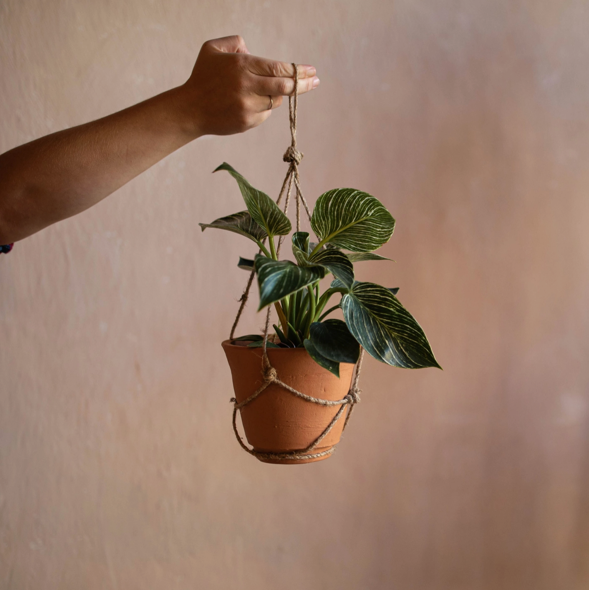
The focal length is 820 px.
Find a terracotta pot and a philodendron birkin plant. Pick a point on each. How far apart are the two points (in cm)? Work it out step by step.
Terracotta pot: pixel (284, 407), depth ≈ 99.2 cm
Philodendron birkin plant: pixel (317, 260), depth ≈ 96.1 cm
Offset in the image plane ≈ 18.1 cm
Depth offset = 99.2 - 96.1 = 3.1 cm
Distance = √(offset in the image plane² + depth offset²) = √(18.1² + 3.1²) = 18.4 cm
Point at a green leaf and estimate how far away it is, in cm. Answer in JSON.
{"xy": [386, 327], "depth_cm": 93.6}
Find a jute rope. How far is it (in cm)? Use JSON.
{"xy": [267, 367], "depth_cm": 96.8}
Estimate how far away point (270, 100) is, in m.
1.006
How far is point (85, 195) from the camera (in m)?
1.055
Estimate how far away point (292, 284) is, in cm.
85.1
